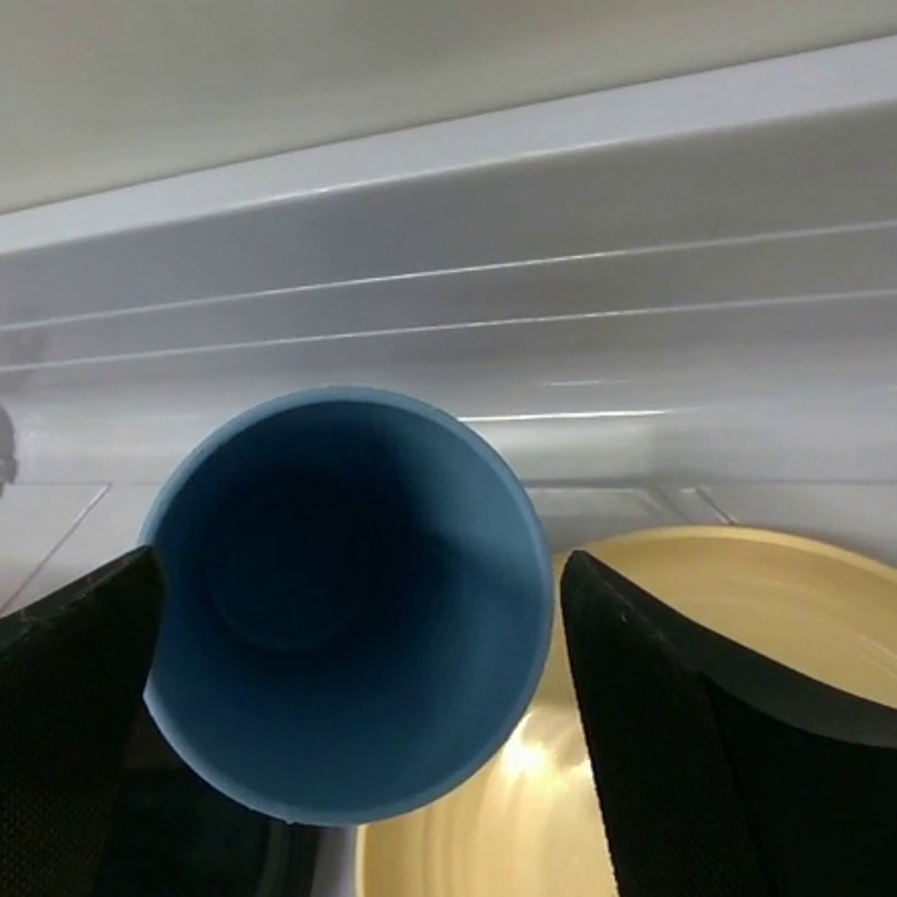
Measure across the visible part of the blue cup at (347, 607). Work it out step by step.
True size ≈ 7.9 cm
Edge pixels: (342, 389), (353, 822)
Size in pixels = √((353 − 342)² + (822 − 389)²) = 433 px
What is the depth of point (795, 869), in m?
0.064
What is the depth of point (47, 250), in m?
0.237
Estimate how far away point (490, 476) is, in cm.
15.0
